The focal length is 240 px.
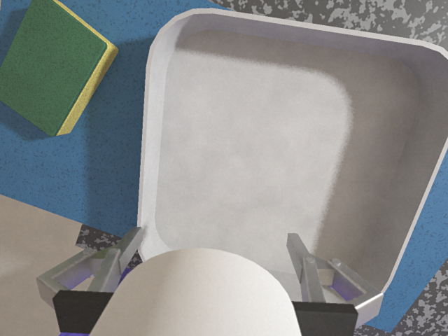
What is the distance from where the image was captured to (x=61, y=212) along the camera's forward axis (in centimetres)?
30.4

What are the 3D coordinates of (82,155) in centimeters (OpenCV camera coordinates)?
(-16.6, -1.4, 28.1)

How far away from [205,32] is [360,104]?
0.562 ft

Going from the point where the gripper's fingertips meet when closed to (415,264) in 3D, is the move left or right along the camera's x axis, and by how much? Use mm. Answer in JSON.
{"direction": "right", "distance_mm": 243}

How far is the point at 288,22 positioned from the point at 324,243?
242 millimetres

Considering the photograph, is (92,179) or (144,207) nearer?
(144,207)

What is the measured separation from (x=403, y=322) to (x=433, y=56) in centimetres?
33.2

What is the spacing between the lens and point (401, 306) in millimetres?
314

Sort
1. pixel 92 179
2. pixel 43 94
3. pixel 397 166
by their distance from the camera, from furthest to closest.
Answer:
pixel 92 179 > pixel 397 166 > pixel 43 94

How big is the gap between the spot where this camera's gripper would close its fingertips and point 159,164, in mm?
134

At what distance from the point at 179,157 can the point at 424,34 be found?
0.272 meters

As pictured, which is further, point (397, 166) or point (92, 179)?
point (92, 179)

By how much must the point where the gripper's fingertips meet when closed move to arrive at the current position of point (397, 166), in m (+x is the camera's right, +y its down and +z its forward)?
(0.195, -0.051, 0.088)

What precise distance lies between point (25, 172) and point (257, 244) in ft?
0.965

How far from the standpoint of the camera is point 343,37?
0.197 metres

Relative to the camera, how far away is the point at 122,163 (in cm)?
28.1

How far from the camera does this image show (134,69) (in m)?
0.252

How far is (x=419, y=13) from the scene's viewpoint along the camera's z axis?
22.6cm

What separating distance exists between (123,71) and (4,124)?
158 mm

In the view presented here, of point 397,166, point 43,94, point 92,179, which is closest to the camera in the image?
point 43,94

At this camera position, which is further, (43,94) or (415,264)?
(415,264)

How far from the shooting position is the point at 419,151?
234 mm

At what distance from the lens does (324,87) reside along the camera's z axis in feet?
0.800

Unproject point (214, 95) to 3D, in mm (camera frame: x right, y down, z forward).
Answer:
(-10, -76, 252)

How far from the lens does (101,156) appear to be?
11.03 inches

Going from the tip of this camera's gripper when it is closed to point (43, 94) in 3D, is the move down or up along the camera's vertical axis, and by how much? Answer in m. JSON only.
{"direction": "up", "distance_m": 0.121}

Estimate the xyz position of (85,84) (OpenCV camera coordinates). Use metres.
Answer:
(-0.135, -0.082, 0.235)
